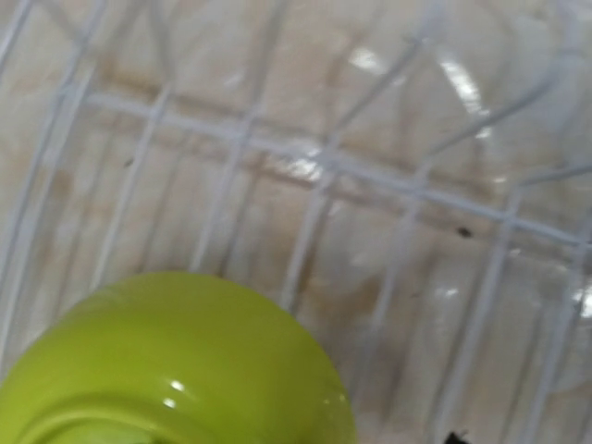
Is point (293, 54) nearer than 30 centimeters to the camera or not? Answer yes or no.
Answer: Yes
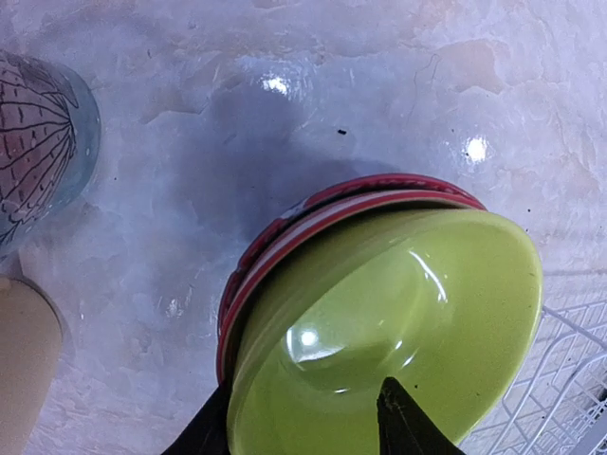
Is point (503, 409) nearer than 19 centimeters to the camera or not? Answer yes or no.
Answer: No
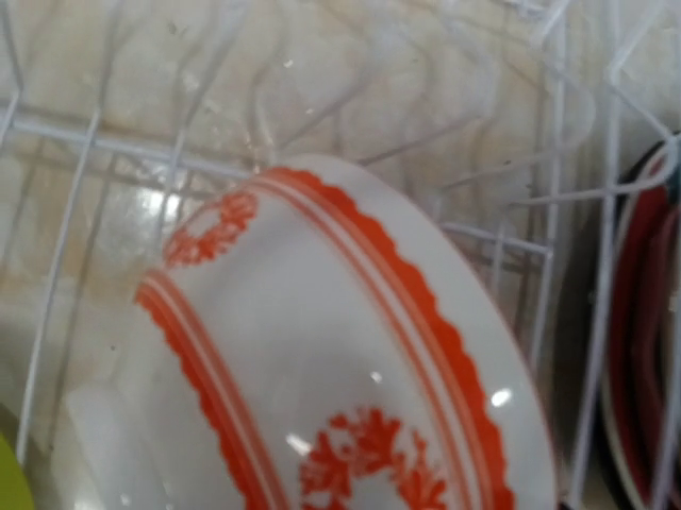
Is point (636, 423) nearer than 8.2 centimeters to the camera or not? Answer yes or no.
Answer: No
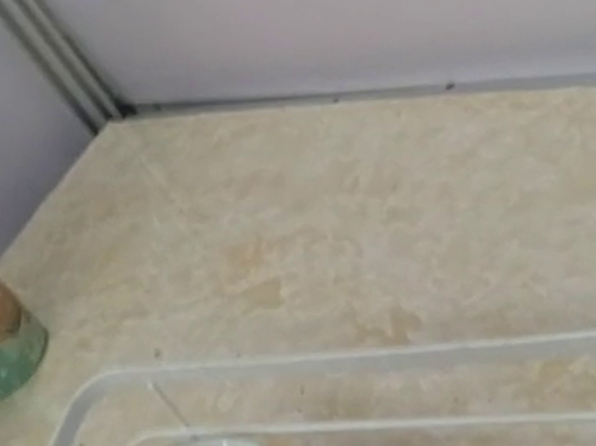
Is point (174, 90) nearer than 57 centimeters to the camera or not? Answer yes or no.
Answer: No
